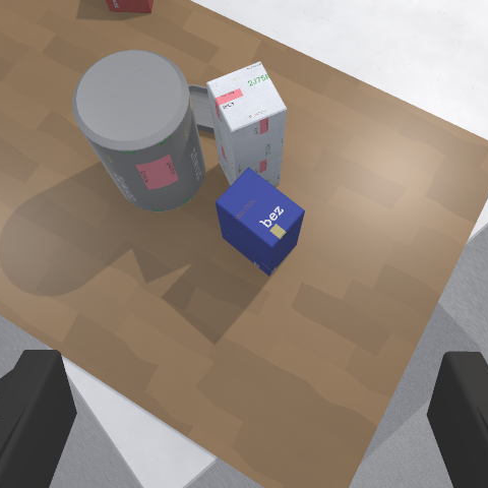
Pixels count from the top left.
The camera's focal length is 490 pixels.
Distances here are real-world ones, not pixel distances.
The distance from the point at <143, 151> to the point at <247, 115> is 0.068 m.
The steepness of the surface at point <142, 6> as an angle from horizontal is 90 degrees.
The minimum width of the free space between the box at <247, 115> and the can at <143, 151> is 0.012 m.
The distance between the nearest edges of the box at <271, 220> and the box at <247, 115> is 0.009 m.
